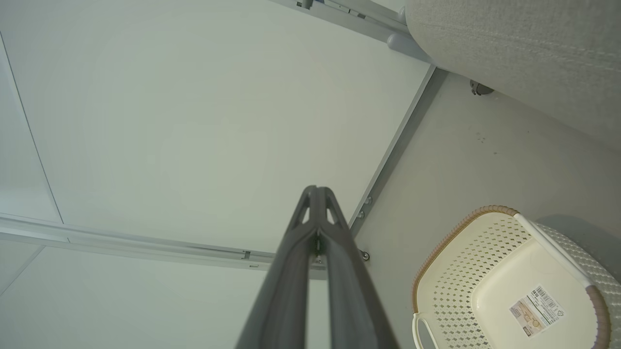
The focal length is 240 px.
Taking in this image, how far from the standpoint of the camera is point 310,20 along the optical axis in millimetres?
629

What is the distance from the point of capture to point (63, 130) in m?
0.726

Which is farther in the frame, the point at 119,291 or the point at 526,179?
the point at 119,291

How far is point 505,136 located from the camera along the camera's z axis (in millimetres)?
519

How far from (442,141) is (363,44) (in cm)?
36.5

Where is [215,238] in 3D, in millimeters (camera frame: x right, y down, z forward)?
(-411, 288, 1039)

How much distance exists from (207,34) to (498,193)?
814 millimetres

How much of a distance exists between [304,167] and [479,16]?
2.239ft

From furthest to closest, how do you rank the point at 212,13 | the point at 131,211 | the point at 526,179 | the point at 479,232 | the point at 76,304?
the point at 131,211 → the point at 76,304 → the point at 212,13 → the point at 526,179 → the point at 479,232

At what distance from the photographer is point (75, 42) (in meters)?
0.604

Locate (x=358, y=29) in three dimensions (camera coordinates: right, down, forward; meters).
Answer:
(0.136, -0.395, 0.647)

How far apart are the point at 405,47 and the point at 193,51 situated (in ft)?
1.946

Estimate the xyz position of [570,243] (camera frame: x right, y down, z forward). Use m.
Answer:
(0.384, 0.103, 0.328)

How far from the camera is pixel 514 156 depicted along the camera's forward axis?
0.492 metres

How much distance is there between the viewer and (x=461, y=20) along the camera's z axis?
0.264 m

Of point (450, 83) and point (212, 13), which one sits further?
point (450, 83)

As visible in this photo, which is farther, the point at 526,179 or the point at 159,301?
the point at 159,301

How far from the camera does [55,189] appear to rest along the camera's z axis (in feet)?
2.754

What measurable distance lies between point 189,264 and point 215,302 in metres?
0.185

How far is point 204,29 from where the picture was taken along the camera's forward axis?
62.3cm

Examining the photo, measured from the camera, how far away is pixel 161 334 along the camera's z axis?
71.6cm

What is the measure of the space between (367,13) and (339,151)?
42.1cm

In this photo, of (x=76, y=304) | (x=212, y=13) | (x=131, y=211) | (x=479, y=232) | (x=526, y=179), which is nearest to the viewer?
(x=479, y=232)
